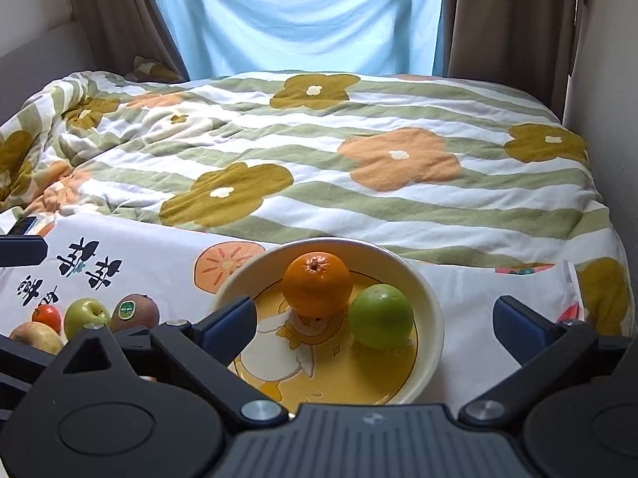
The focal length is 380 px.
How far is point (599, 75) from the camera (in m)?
0.986
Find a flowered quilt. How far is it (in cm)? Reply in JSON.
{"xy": [427, 168], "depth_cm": 84.6}
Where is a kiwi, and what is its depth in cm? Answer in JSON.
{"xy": [135, 309], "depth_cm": 29.5}
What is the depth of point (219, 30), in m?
1.477
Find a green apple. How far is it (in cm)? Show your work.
Location: (382, 318)
Endpoints: (349, 308), (413, 324)
Size in the image = √((413 − 349)² + (324 − 308)²) = 66 px
Real size ≈ 5.3 cm
Depth = focal length × real size / size in the image = 380 × 5.3 / 66 = 30.5 cm
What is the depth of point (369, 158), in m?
0.877
